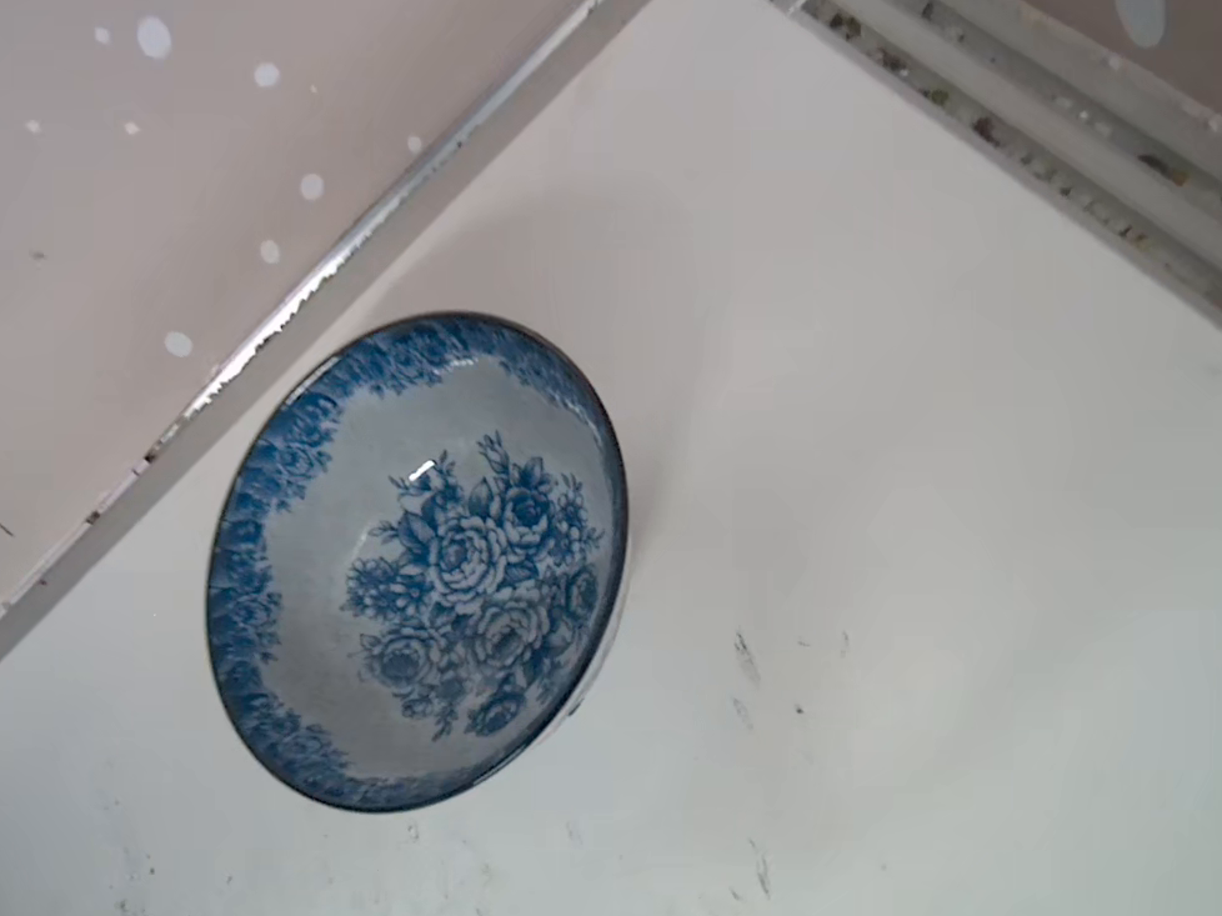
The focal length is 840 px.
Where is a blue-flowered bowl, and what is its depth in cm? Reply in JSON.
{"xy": [426, 515], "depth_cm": 26.0}
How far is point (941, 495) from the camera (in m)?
0.22
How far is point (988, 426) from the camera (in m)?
0.22
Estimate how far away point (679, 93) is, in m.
0.28
